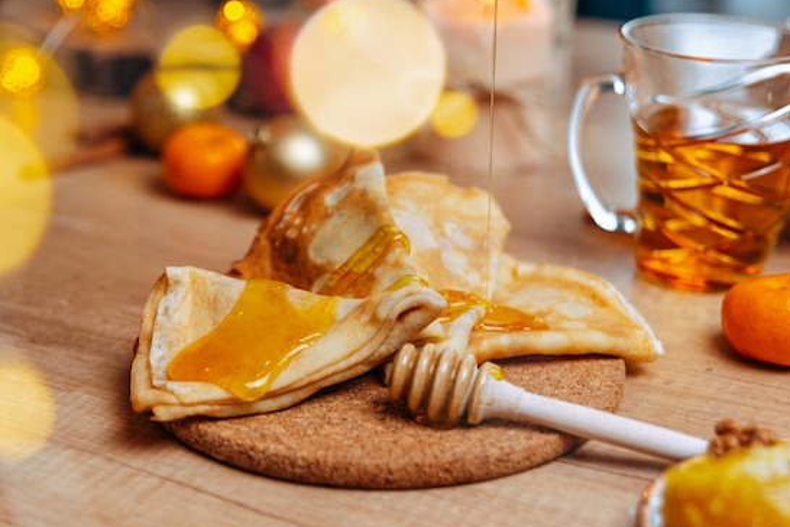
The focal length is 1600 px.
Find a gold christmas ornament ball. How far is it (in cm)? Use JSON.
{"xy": [287, 158], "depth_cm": 88.6}
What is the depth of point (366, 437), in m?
0.62
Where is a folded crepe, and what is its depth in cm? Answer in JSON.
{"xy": [262, 342], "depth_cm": 64.4}
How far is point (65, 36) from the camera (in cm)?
111.5
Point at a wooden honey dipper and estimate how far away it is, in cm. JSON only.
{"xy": [499, 398], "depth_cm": 62.3}
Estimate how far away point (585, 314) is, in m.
0.71
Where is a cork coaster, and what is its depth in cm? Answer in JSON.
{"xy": [401, 443], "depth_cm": 61.9}
